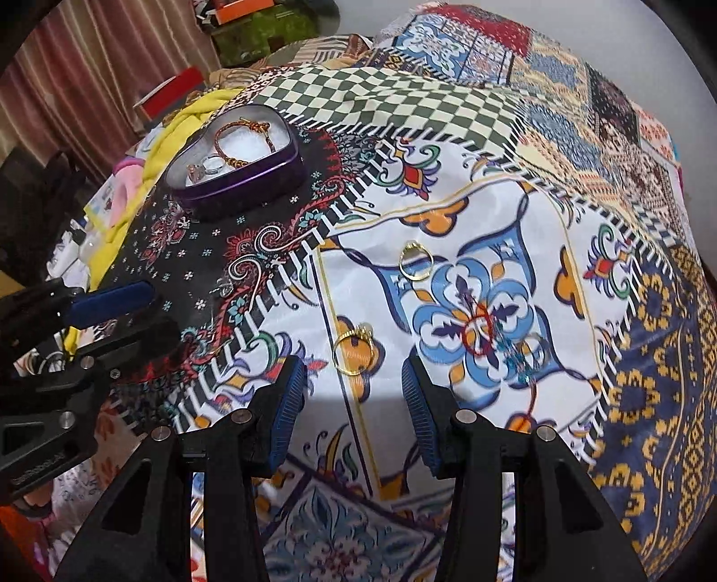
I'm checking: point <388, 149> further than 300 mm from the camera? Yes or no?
No
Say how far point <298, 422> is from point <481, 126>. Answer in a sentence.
The distance is about 216 mm.
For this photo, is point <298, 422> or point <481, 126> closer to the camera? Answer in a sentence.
That's point <298, 422>.
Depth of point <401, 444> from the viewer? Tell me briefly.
105 mm from the camera.
